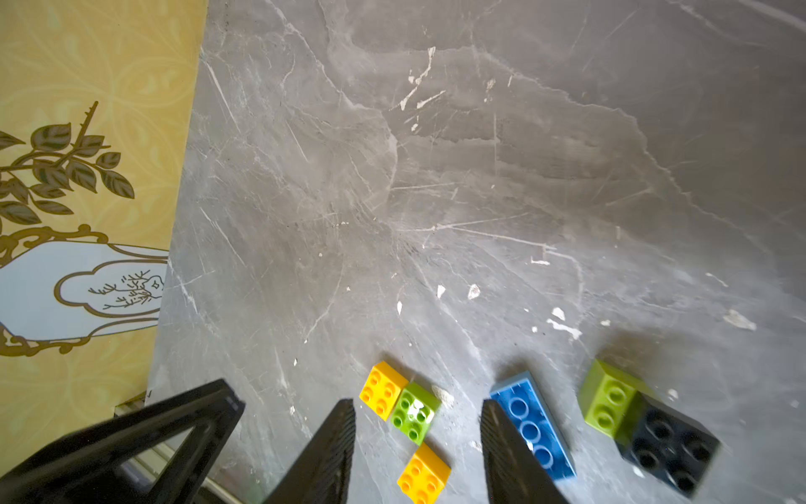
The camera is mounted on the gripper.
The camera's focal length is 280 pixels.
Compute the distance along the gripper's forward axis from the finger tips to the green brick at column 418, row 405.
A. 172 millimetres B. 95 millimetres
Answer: B. 95 millimetres
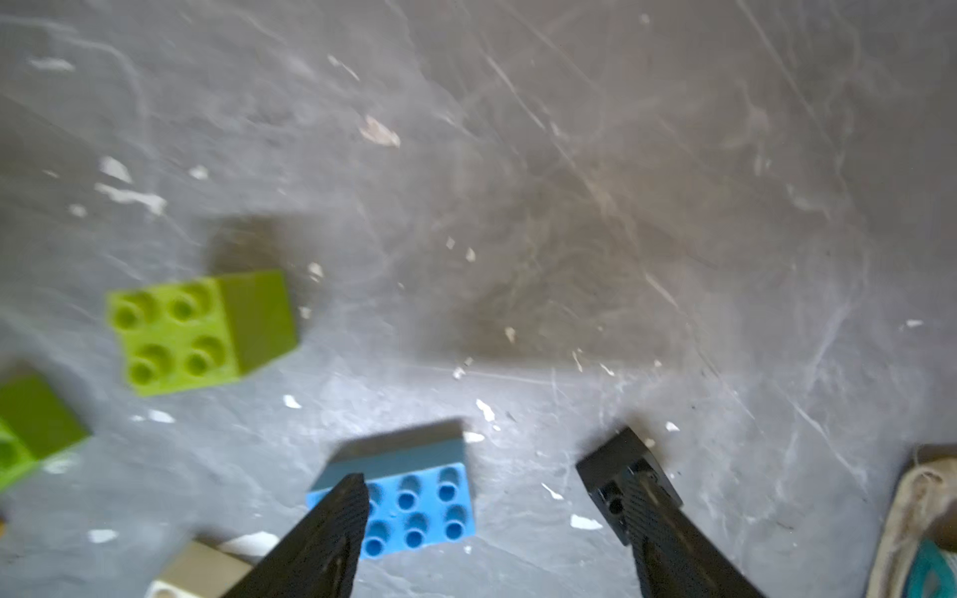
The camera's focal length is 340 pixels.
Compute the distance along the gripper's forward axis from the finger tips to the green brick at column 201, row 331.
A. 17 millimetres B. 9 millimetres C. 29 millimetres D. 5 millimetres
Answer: C. 29 millimetres
